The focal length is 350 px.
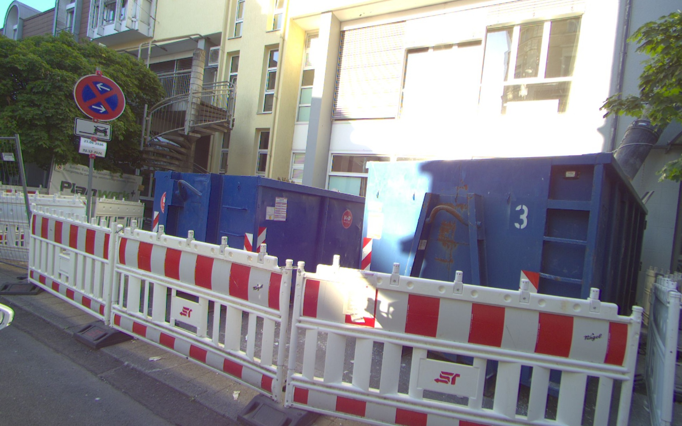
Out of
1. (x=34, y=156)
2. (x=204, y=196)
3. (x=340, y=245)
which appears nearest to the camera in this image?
(x=204, y=196)

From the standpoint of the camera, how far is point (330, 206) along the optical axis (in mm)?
5325

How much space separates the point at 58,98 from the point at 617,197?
1072cm

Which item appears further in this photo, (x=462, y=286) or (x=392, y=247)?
(x=392, y=247)

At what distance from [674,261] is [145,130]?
43.4ft

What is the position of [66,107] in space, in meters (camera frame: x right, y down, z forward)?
(-6.53, -2.62, 8.30)

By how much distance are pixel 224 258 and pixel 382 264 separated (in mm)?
1956

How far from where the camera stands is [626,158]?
21.5 feet

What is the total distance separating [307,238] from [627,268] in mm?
4372

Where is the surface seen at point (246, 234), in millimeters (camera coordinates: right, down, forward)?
(-1147, 138, 4175)

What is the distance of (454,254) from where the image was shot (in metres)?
3.50

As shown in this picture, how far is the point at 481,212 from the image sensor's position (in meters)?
3.32

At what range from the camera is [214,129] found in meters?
10.2

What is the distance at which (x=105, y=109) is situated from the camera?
4.92m

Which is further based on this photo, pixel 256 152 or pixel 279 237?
pixel 256 152

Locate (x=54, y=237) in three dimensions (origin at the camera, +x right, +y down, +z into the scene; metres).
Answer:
(-3.46, 0.17, 4.21)

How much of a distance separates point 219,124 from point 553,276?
385 inches

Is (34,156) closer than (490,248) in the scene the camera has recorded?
No

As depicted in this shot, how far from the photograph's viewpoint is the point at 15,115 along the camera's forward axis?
786 cm

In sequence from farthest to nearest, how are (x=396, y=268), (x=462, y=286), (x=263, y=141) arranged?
1. (x=263, y=141)
2. (x=396, y=268)
3. (x=462, y=286)

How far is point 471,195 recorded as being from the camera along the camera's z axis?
326 centimetres

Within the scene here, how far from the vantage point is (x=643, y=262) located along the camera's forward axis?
6596 millimetres

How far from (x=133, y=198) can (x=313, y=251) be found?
949 centimetres
